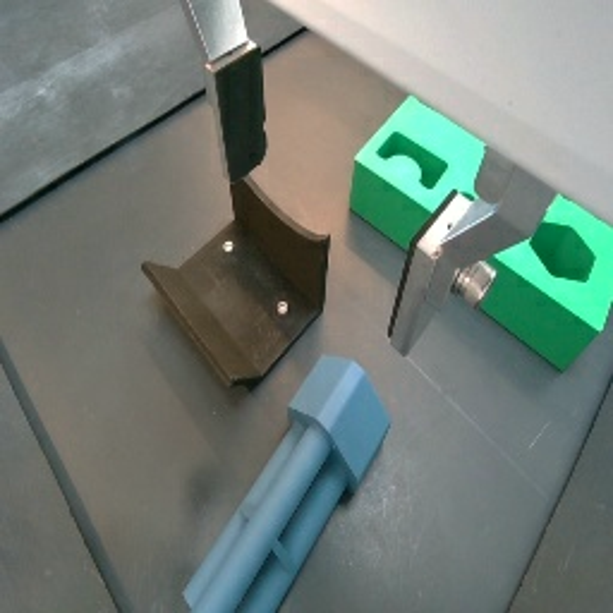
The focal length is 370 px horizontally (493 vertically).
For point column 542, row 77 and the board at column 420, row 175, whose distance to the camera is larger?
board at column 420, row 175
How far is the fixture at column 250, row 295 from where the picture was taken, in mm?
340
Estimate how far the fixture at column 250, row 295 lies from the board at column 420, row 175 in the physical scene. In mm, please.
180
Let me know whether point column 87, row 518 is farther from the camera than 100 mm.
yes
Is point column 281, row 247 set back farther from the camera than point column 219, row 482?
yes
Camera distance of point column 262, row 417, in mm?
297
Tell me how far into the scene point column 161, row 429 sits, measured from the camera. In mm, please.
291
